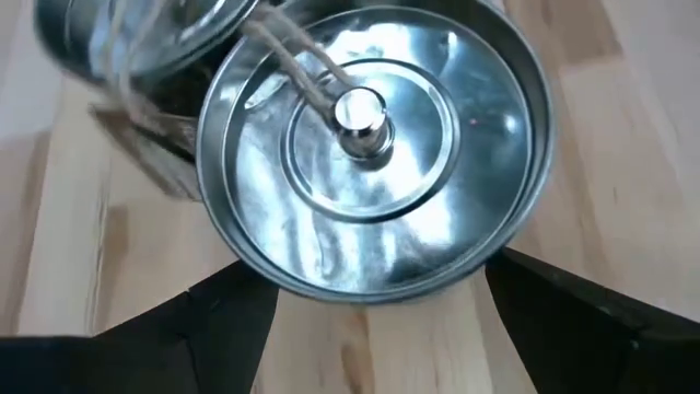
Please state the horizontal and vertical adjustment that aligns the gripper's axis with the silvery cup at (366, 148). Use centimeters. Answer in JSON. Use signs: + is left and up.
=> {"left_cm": 0.8, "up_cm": 3.6}
